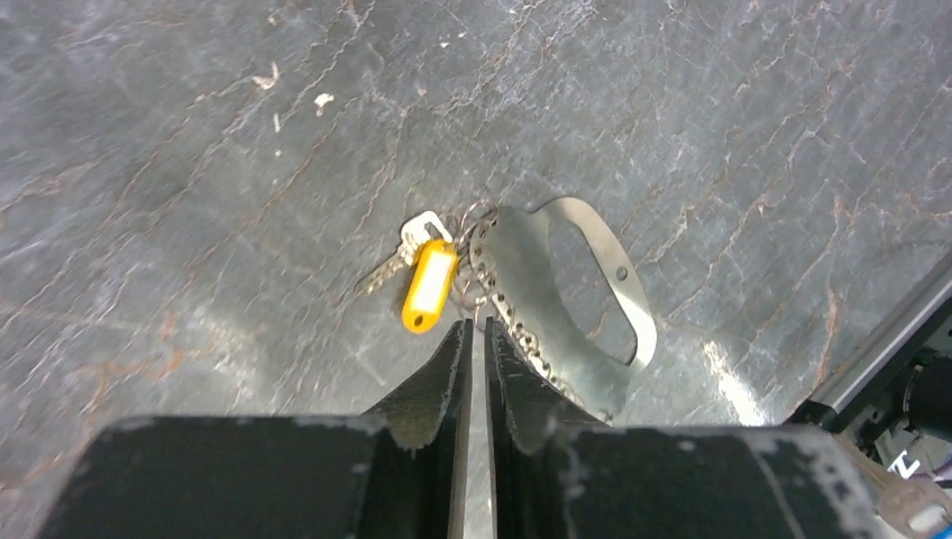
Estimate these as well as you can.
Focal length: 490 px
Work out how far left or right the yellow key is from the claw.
Estimate: 2.2 cm left.
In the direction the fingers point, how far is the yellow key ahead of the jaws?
That'd be 7.3 cm.
